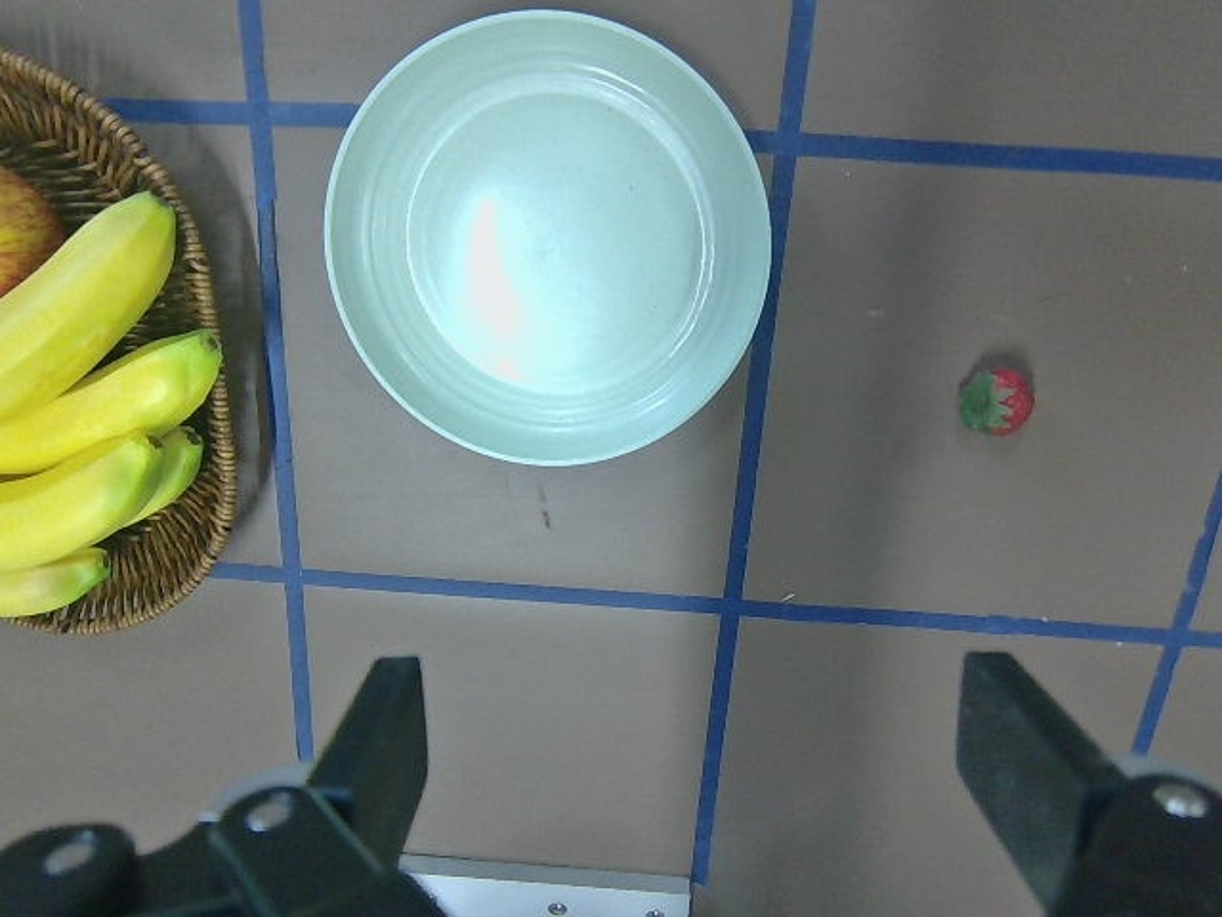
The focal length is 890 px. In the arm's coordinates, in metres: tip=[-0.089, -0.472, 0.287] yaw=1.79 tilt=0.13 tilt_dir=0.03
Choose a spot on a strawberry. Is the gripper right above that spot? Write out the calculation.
Strawberry: at (995, 400)
Where the gripper would land: (677, 347)
Error right in the picture ≈ 0.145 m
Error up in the picture ≈ -0.022 m
Picture right, in the arm's axes = (cos(yaw), sin(yaw)) = (cos(1.79), sin(1.79)) = (-0.217, 0.976)
Picture up, in the arm's axes = (-sin(yaw), cos(yaw)) = (-0.976, -0.217)
Move = error right · picture right + error up · picture up = 0.145 · (-0.217, 0.976) + (-0.022) · (-0.976, -0.217) = (-0.010, 0.146) m
Goal = tip + move = (-0.089, -0.472) + (-0.010, 0.146) = (-0.099, -0.326) m
Length of the move = √((-0.010)² + 0.146²) = 0.146 m
Lined up (within 0.02 m)? 0.146 ≥ 0.02, so no
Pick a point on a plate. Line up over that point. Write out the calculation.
Plate: at (548, 243)
Where the gripper would land: (677, 347)
Error right in the picture ≈ -0.058 m
Error up in the picture ≈ 0.048 m
Picture right, in the arm's axes = (cos(yaw), sin(yaw)) = (cos(1.79), sin(1.79)) = (-0.217, 0.976)
Picture up, in the arm's axes = (-sin(yaw), cos(yaw)) = (-0.976, -0.217)
Move = error right · picture right + error up · picture up = -0.058 · (-0.217, 0.976) + 0.048 · (-0.976, -0.217) = (-0.034, -0.067) m
Goal = tip + move = (-0.089, -0.472) + (-0.034, -0.067) = (-0.123, -0.539) m
Length of the move = √((-0.034)² + (-0.067)²) = 0.075 m
Lined up already (within 0.02 m)? 0.075 ≥ 0.02, so no
